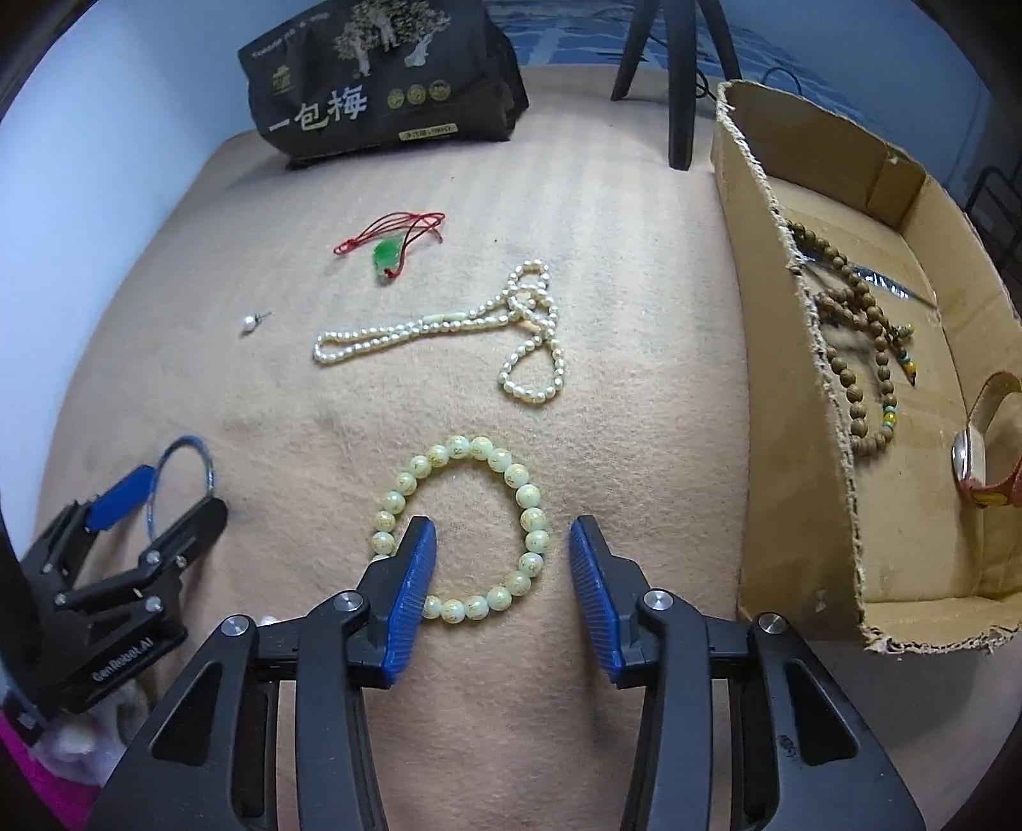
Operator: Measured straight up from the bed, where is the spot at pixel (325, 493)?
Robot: 0.0 inches
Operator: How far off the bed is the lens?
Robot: 4.8 inches
